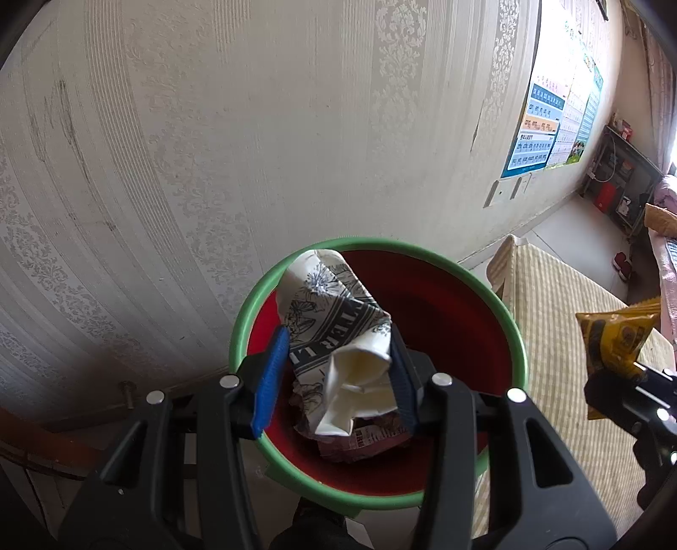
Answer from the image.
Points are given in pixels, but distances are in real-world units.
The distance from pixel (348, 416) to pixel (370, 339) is 1.5 in.
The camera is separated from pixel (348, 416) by 4.0 in.
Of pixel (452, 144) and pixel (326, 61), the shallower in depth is pixel (326, 61).
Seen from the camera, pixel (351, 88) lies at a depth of 9.9 in.
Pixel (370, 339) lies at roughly 3.9 in from the camera.
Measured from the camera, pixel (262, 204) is 12.3 in away.
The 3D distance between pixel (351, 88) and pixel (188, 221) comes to 9.8 in.
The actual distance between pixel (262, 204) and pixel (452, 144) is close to 13.5 in.
